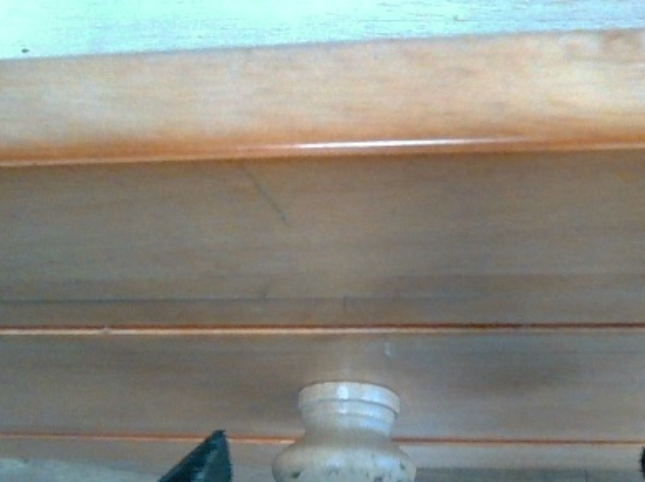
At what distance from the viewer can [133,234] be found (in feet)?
0.24

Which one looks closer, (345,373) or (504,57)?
(504,57)

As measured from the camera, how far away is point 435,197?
0.06 m

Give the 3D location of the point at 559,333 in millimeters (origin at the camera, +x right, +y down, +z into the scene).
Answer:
(32, 12, 86)

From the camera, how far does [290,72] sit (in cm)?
6.2

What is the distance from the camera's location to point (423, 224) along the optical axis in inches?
2.62

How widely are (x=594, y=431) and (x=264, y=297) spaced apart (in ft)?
0.24

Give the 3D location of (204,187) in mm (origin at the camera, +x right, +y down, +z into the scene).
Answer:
(-11, -5, 67)

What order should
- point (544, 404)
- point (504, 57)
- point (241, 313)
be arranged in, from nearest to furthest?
point (504, 57) → point (241, 313) → point (544, 404)

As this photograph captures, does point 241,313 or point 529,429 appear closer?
point 241,313

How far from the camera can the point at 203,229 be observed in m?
0.07

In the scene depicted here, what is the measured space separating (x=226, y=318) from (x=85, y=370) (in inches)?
1.26

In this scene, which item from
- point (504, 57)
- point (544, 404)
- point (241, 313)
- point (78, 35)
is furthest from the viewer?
point (78, 35)

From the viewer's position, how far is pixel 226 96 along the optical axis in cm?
6.2

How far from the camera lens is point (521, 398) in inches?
4.24

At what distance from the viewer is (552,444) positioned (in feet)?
0.42

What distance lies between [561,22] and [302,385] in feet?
0.49

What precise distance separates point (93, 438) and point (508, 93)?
0.418ft

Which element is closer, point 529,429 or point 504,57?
point 504,57

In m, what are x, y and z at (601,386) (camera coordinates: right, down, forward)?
(0.044, 0.023, 0.100)

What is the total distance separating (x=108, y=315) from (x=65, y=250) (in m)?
0.01

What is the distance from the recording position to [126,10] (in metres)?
0.24
